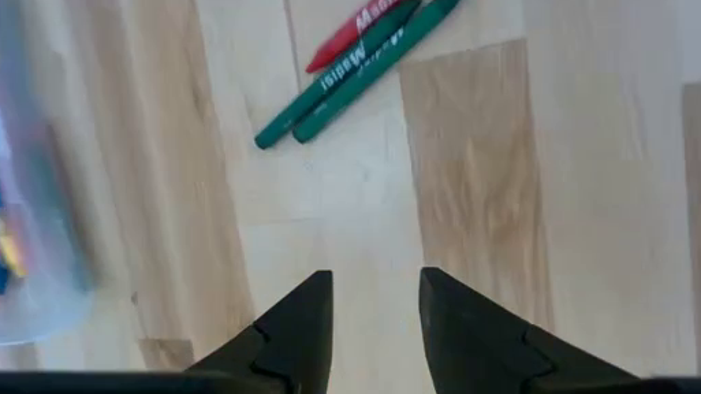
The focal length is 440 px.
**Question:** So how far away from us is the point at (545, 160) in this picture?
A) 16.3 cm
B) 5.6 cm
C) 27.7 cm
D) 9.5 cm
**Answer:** A

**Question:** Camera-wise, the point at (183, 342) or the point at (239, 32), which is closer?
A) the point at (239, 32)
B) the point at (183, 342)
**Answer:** A

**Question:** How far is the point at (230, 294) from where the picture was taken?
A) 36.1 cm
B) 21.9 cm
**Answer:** B

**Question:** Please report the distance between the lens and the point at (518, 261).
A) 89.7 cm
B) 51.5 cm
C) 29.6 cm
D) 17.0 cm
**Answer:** D

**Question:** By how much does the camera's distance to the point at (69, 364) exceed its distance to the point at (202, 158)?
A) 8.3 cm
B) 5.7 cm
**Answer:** B

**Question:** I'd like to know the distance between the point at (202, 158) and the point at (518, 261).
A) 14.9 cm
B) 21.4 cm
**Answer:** A

